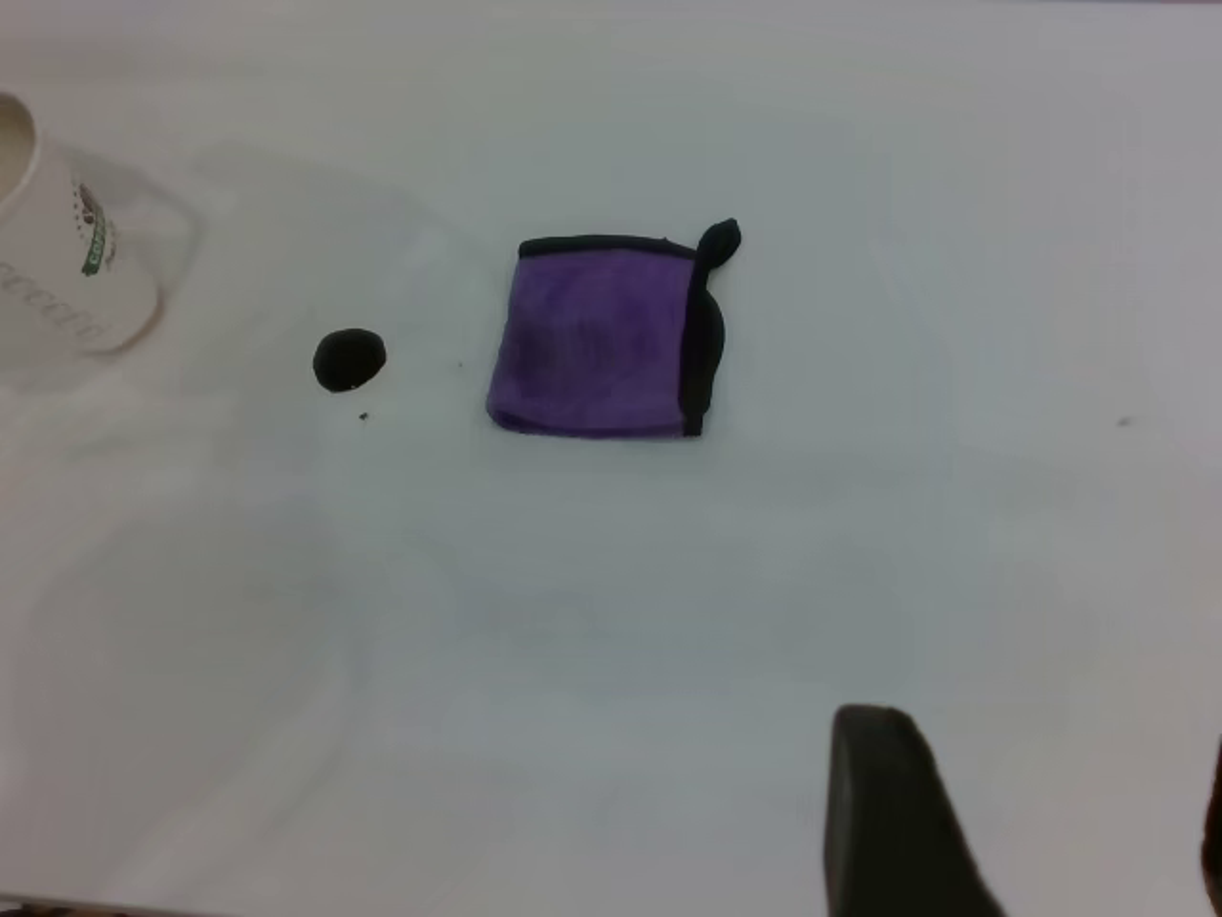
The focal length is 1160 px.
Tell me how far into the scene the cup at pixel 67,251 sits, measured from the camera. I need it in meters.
It's 0.561 m away.
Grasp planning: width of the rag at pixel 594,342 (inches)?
Maybe 4.5 in.
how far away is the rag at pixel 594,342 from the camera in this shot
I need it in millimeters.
The camera is 596 mm from the rag at pixel 594,342.
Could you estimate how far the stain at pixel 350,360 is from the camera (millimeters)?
The depth is 611 mm.
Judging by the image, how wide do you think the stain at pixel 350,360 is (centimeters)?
Around 3.8 cm across.
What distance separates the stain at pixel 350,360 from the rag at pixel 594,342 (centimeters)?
Straight line: 13.0 cm.
